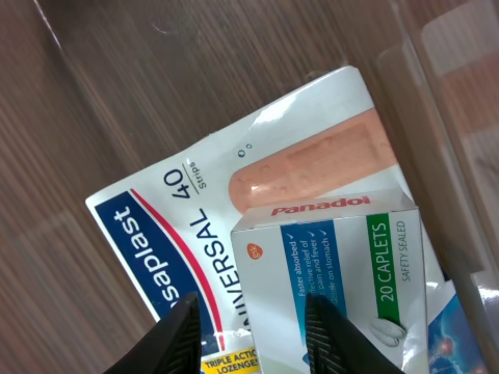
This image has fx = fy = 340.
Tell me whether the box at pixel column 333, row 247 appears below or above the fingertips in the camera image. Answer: above
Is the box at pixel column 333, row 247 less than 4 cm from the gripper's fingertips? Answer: yes
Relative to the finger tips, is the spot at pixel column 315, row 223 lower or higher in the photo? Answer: higher
